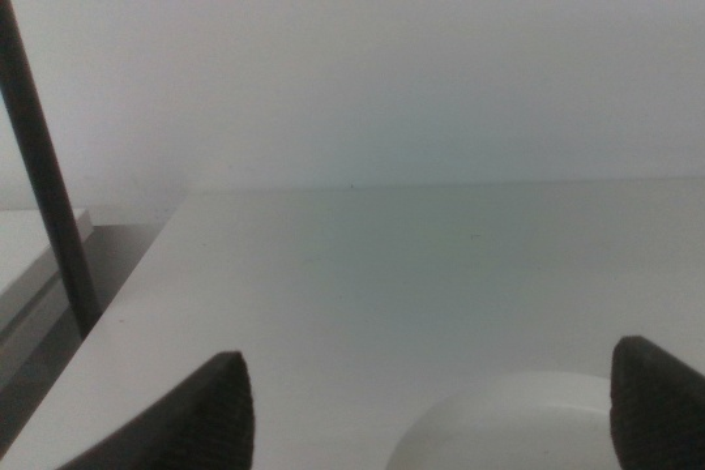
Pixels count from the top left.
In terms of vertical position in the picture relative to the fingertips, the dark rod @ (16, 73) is further up.
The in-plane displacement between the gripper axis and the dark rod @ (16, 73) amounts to 262 mm to the left and 33 mm up.
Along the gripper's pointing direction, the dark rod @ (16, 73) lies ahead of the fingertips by 294 mm.
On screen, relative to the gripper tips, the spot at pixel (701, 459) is lower.
